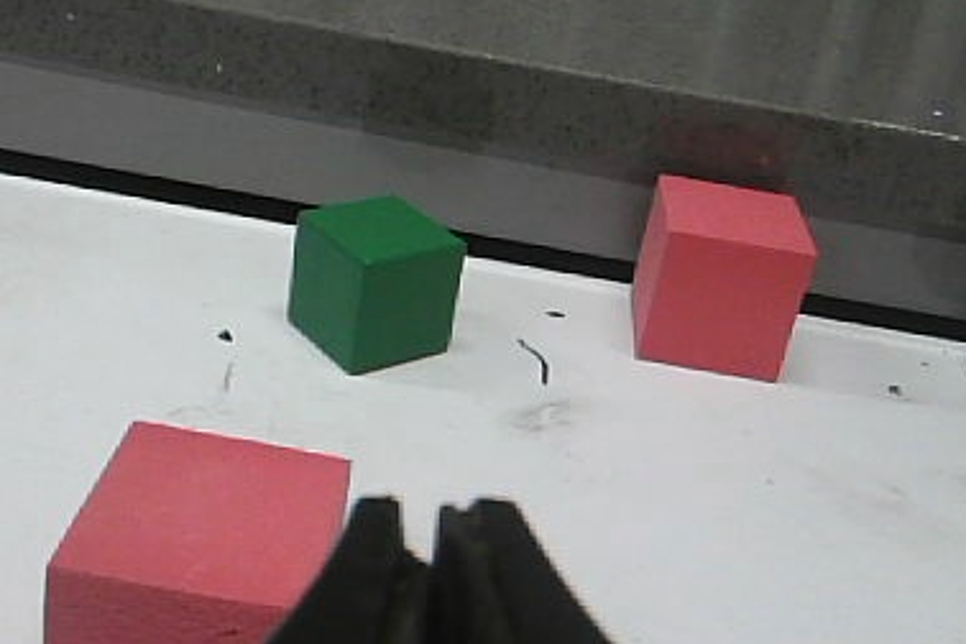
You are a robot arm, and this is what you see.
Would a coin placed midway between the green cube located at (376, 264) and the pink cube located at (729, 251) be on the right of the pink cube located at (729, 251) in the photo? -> no
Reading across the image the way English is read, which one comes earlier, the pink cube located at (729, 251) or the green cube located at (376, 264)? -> the green cube
